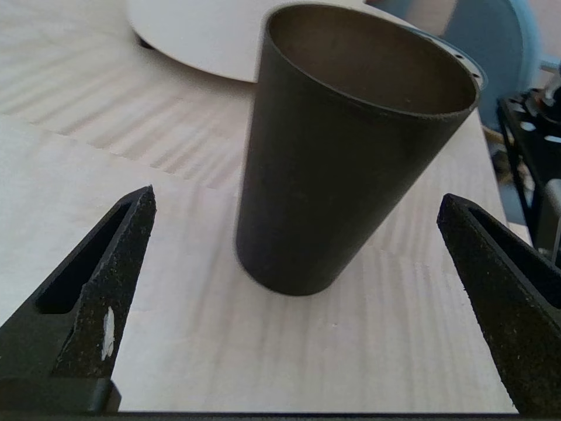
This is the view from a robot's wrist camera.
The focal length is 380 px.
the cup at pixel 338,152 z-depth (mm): 132
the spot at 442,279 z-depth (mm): 239
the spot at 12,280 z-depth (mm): 178
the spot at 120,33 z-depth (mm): 381
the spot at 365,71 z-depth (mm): 180
